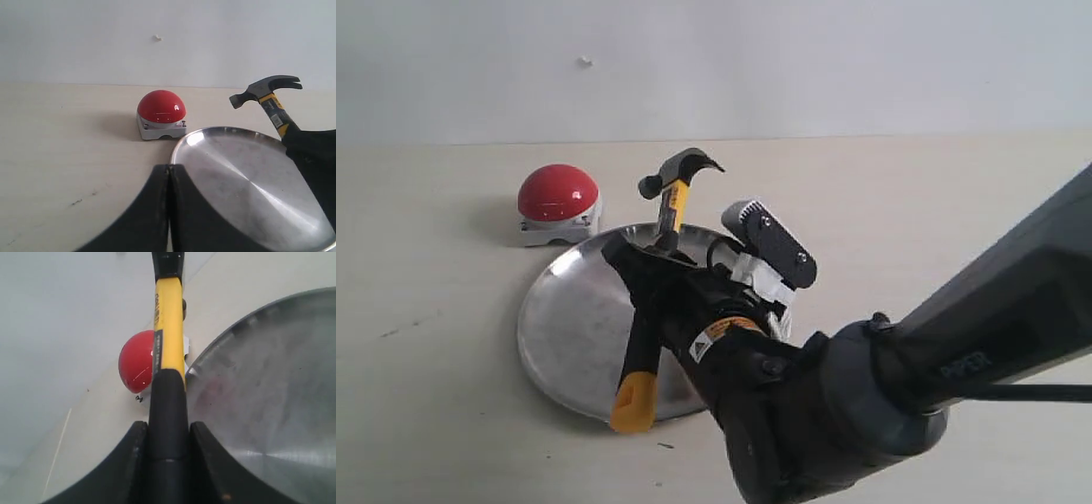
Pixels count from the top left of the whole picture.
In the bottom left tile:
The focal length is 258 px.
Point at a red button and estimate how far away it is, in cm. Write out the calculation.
Position in the image: (135, 362)
Endpoints: (133, 393), (137, 334)
Apparent size = √((137 − 133)² + (393 − 334)²) = 59 px
True size ≈ 8.0 cm
Distance from the camera = focal length × true size ÷ apparent size = 258 × 8.0 ÷ 59 = 35.0 cm
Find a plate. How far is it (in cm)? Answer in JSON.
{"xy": [273, 383], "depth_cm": 21.6}
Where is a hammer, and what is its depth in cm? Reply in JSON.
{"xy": [169, 330], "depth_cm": 12.7}
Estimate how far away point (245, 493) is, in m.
0.060
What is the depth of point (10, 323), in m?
0.564
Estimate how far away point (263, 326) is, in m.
0.243
